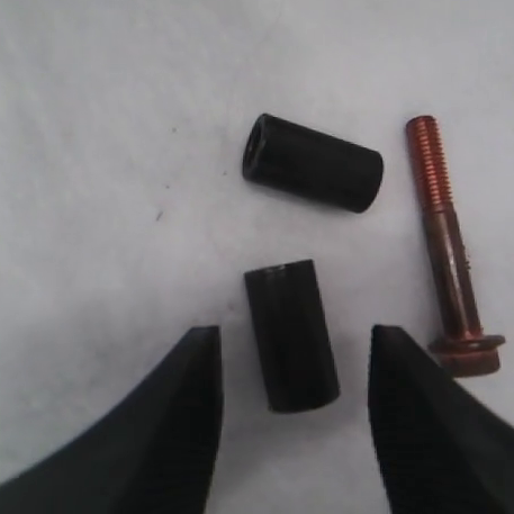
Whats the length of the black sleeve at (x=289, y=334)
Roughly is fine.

3 centimetres

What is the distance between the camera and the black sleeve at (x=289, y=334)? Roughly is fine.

13 centimetres

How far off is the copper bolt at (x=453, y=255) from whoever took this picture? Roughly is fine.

15 centimetres

